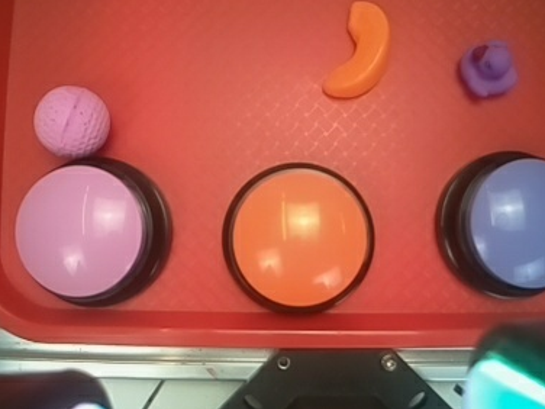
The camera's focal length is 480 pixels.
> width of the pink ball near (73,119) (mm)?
39 mm.
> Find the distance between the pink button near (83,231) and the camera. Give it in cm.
25 cm.
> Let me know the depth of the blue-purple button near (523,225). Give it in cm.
26 cm.
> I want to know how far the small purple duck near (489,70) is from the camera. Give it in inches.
11 in.
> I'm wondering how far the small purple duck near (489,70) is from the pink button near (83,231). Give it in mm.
242 mm.
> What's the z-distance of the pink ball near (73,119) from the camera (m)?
0.25 m.
